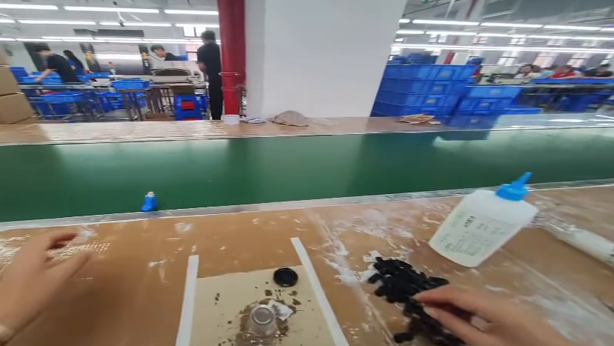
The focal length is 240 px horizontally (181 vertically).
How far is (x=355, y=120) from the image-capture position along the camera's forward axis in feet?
4.95

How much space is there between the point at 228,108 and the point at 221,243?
70.25 inches

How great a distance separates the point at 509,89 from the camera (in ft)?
7.11

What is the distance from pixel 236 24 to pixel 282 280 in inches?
81.29

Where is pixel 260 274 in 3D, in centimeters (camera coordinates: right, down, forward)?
(-7.0, 19.9, 34.7)

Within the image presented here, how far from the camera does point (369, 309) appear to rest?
33.5 centimetres

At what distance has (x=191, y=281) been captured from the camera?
1.045 ft

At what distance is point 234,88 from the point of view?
5.827 ft

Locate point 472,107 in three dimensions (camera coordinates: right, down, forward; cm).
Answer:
(126.6, -68.4, 220.2)

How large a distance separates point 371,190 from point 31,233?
5.796 feet

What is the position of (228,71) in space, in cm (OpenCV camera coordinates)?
(-59.0, -100.9, 172.2)

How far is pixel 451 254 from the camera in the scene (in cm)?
44.7

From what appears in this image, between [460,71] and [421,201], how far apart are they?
5.669 feet

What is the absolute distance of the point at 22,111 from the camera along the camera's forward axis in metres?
1.36

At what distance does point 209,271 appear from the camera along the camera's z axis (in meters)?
0.34

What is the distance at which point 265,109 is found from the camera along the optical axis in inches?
52.60
